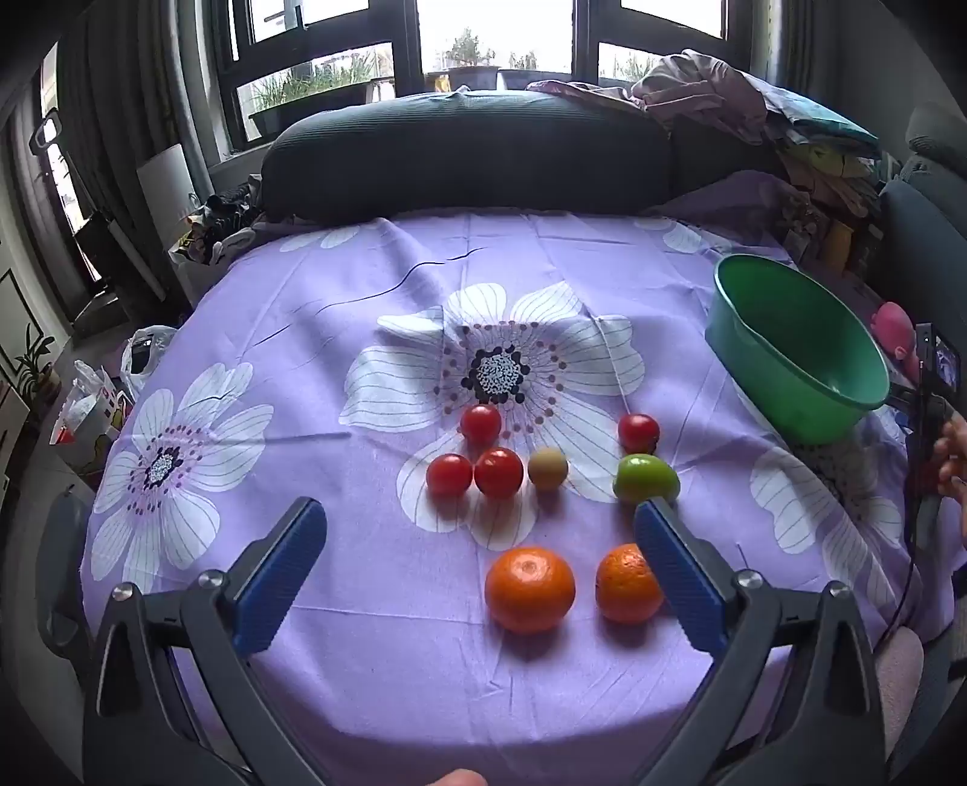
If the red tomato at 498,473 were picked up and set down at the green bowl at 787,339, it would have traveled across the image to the right.
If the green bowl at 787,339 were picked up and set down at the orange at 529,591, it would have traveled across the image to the left.
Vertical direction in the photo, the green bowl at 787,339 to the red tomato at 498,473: down.
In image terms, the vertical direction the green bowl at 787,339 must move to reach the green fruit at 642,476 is down.
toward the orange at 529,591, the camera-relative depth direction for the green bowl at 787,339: closer
